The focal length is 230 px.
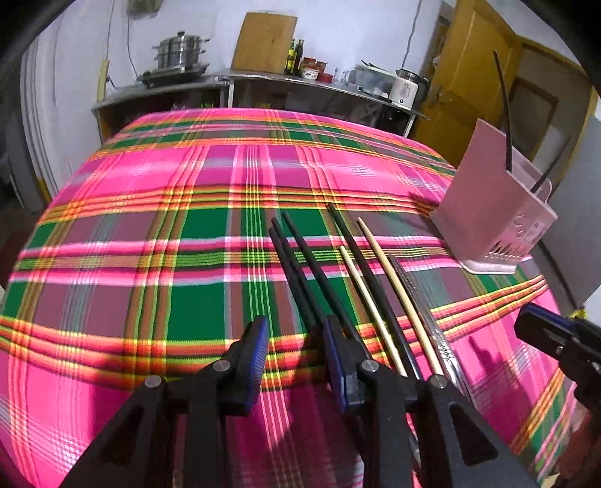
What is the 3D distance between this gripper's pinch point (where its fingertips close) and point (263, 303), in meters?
0.02

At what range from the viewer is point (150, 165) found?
0.696 feet

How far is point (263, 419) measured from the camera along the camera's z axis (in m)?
0.10

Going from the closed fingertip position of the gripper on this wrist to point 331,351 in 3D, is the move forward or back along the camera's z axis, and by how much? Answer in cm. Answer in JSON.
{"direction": "back", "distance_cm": 3.7}

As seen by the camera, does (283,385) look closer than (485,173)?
Yes

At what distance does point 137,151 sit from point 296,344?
313mm

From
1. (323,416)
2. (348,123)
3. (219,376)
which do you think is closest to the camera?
(219,376)

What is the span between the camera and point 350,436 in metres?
0.10

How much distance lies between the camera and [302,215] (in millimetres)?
196

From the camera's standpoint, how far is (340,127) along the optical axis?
0.42 metres

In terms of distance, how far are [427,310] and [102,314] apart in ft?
0.75

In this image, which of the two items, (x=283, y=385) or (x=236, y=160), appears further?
(x=236, y=160)

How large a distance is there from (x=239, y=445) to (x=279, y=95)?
1.54 meters

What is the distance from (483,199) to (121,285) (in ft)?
1.03

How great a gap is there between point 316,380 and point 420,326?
0.08 metres

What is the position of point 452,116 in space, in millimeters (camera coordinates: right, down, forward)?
(1058, -1005, 1076)

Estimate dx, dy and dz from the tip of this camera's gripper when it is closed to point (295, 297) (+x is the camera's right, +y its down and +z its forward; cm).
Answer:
(-0.1, -1.3, 1.3)

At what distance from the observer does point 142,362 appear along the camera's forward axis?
3.85 inches

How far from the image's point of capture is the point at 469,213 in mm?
188

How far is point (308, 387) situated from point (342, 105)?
1.60 m

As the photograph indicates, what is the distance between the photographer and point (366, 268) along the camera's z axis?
16.7 cm

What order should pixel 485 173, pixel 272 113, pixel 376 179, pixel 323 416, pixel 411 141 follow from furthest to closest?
pixel 411 141 > pixel 272 113 > pixel 376 179 > pixel 485 173 > pixel 323 416

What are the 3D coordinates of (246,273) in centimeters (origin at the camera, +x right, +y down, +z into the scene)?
(-3.4, 0.7, 14.8)

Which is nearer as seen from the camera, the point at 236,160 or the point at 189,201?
the point at 189,201

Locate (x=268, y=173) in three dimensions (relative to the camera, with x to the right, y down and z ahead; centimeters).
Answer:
(-3.0, -9.3, 22.9)

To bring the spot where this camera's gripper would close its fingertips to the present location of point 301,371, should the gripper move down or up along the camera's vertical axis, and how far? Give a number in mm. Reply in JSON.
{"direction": "down", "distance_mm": 24}

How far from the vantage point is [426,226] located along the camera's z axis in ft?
0.74
